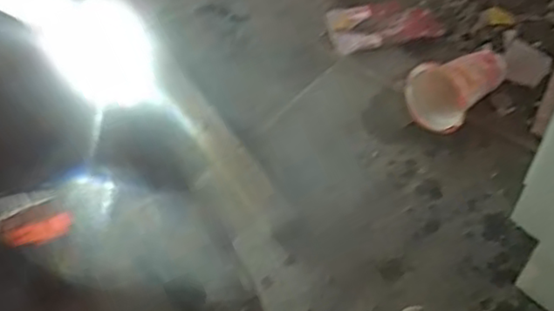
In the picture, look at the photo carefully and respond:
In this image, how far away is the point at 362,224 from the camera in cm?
62.2

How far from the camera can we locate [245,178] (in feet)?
2.109

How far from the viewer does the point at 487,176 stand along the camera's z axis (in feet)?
2.068

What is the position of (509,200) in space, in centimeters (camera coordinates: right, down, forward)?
(21.9, 4.3, 61.2)

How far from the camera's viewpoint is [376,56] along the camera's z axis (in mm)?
716

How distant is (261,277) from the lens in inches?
23.84

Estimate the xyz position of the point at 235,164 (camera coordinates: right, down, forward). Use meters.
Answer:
(-0.039, 0.009, 0.646)

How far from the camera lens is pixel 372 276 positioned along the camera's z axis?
59.4cm

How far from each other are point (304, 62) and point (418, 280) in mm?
268

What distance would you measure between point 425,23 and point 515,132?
162 millimetres

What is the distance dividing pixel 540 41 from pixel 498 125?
122 mm

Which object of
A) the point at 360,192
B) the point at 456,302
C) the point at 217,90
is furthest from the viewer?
the point at 217,90

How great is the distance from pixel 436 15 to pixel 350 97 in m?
0.148

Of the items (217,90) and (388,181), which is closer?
(388,181)

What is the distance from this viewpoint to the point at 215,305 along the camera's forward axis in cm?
44.3

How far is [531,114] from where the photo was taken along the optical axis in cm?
67.0

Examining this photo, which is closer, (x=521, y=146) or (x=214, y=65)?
(x=521, y=146)

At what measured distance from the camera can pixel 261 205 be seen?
633 mm

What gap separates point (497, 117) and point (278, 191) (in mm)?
235

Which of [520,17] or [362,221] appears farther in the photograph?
[520,17]

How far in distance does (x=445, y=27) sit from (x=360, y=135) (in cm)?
17.1

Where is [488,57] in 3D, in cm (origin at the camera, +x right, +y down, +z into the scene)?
(21.0, -9.7, 65.6)

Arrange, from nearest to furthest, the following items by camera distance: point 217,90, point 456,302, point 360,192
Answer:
point 456,302
point 360,192
point 217,90
